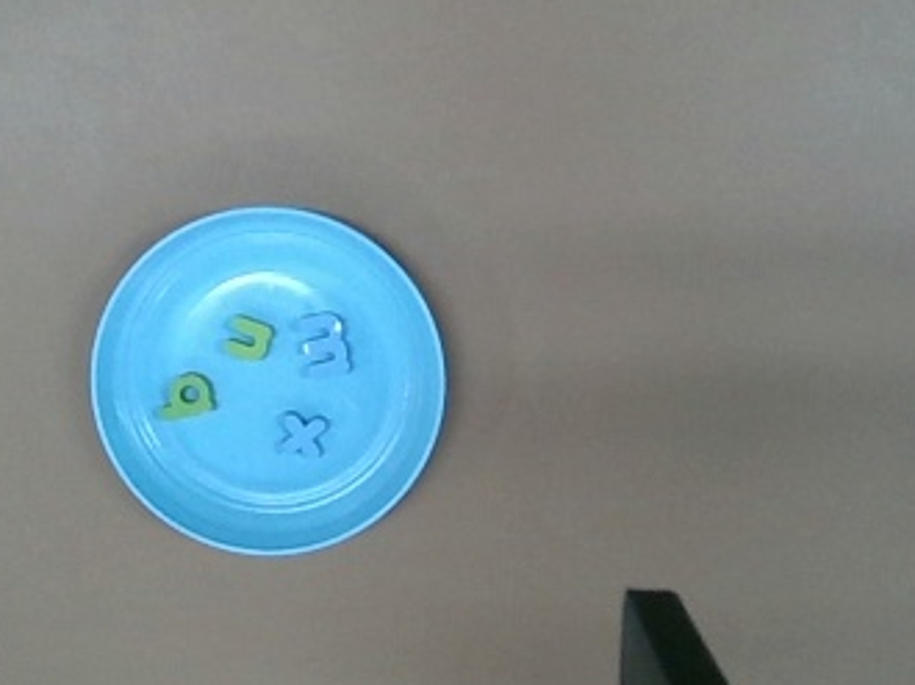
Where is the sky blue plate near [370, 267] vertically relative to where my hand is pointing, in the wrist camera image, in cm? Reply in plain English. Move 1.0 cm up.
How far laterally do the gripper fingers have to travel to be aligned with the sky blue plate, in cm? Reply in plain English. It comes to 0.8 cm to the right.
